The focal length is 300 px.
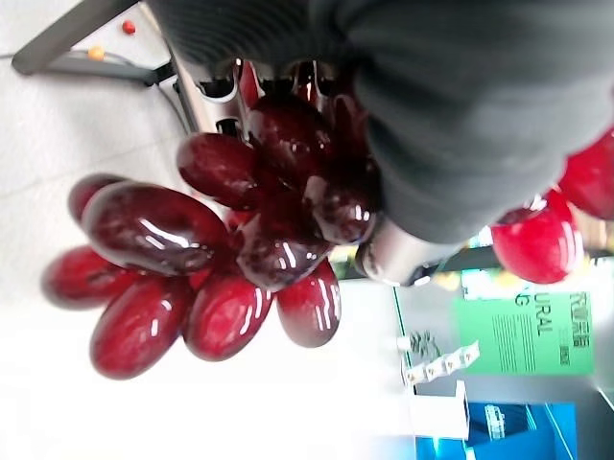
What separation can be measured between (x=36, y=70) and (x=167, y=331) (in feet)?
2.37

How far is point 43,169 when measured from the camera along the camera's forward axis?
0.58 metres

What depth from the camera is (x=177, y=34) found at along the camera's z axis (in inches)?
2.99

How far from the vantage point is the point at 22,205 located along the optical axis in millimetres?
530

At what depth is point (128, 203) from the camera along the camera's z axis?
8.1 cm

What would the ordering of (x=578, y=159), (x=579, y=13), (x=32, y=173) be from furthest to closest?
(x=32, y=173) > (x=578, y=159) > (x=579, y=13)

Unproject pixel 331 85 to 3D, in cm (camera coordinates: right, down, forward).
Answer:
(0.5, -4.9, 9.0)

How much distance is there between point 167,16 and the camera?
7.2 cm

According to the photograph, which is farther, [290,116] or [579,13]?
[290,116]

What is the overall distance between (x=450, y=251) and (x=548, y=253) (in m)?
0.10

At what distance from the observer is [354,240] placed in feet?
0.27

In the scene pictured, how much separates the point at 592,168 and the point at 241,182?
0.18 meters

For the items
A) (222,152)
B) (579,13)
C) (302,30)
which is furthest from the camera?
(222,152)

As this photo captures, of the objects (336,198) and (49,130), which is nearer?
(336,198)

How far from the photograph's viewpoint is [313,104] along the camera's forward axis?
0.375 feet

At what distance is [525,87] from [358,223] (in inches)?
1.69

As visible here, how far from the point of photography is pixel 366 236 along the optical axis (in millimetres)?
83

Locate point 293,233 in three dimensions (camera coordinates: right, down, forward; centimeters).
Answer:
(-0.6, -0.4, 8.5)

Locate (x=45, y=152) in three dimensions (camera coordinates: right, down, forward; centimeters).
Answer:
(-52.7, -18.6, 58.9)

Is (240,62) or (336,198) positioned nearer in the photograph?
(336,198)

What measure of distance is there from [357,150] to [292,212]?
27 mm

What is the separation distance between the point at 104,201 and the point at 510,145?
97 mm

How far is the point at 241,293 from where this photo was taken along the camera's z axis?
9.3cm
